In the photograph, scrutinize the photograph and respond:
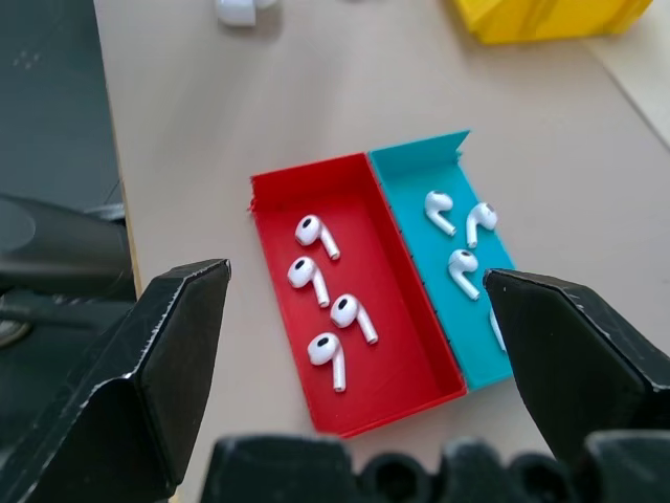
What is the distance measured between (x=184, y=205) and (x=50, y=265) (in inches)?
8.75

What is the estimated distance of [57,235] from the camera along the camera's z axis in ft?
1.310

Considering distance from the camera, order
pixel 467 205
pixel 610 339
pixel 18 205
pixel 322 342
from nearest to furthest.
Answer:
pixel 610 339 < pixel 322 342 < pixel 467 205 < pixel 18 205

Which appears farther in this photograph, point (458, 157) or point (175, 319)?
point (458, 157)

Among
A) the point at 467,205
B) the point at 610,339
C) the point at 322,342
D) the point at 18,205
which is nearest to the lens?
the point at 610,339

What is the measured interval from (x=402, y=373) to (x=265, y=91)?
0.728 ft

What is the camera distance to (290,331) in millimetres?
229

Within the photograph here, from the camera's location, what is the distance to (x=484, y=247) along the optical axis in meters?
0.259

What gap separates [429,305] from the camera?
0.211 metres

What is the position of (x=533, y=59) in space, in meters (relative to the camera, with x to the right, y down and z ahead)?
(0.169, -0.159, 0.342)

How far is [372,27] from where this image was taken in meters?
0.348

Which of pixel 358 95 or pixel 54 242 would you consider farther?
pixel 54 242

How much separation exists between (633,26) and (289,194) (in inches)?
14.08

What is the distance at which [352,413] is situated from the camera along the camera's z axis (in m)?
0.211

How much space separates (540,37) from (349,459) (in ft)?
1.332

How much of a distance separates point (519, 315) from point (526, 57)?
1.091 feet

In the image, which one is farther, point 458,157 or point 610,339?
point 458,157

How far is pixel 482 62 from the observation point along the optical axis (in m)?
0.336

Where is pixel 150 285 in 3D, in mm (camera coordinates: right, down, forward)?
(-32, 6, 74)

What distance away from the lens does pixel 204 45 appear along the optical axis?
0.326m

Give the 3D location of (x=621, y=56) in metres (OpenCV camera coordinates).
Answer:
(0.248, -0.166, 0.350)

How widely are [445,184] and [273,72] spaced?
0.157m

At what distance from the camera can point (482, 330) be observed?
23.4 centimetres
